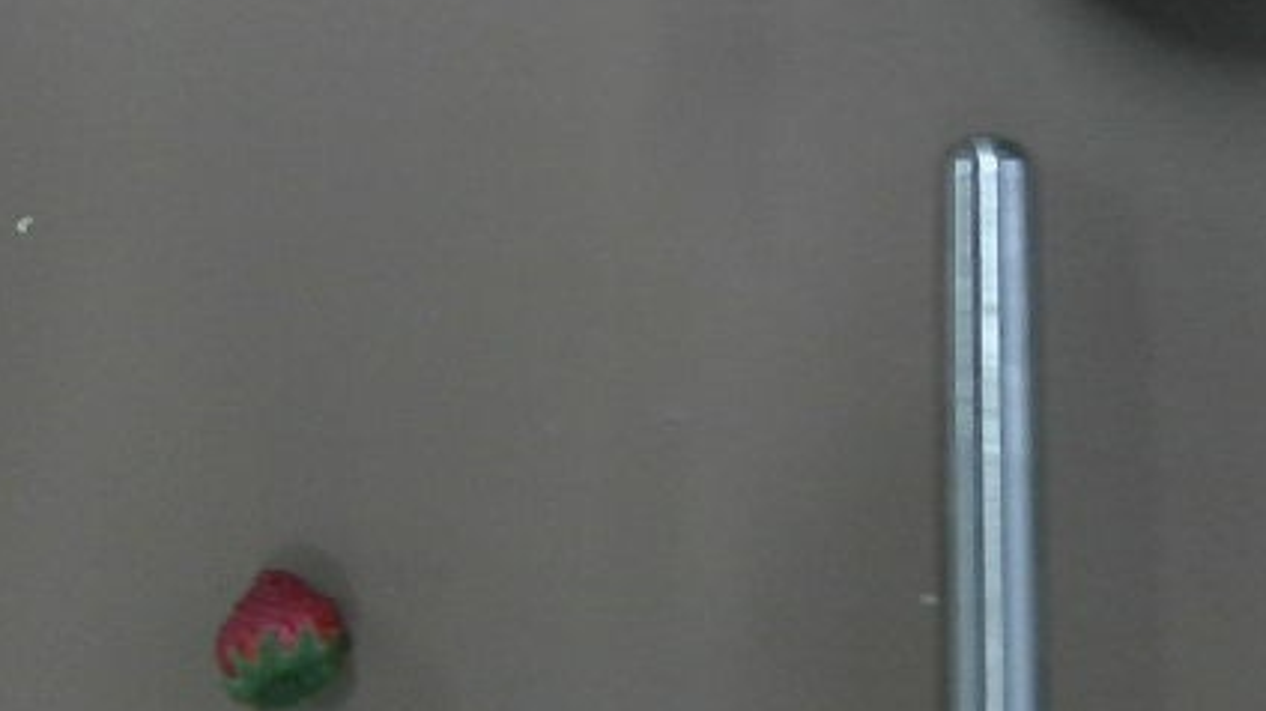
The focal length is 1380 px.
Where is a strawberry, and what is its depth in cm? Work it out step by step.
Pixel: (285, 637)
Edges: (230, 612), (331, 683)
Apparent size = sqrt((331 - 230)**2 + (683 - 612)**2) = 123 px
Physical size ~ 3.2 cm
Distance = focal length * physical size / apparent size = 1380 * 3.2 / 123 = 35.9 cm
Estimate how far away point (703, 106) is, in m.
0.373
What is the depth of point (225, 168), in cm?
40.9
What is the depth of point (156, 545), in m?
0.400
